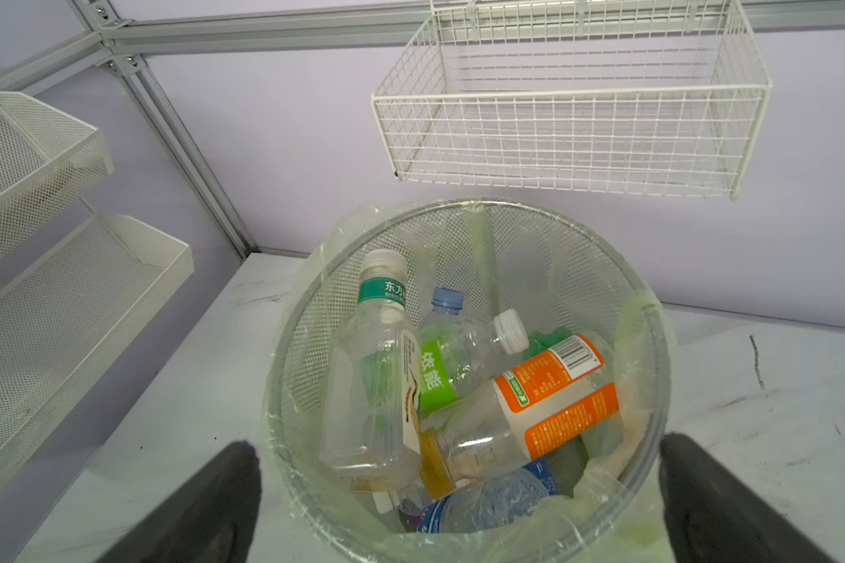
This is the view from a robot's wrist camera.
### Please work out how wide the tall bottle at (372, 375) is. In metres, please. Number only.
0.064

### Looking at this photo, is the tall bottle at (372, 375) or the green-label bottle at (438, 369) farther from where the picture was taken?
green-label bottle

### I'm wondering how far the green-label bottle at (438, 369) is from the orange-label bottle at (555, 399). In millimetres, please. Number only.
92

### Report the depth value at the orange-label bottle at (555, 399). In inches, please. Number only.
11.6

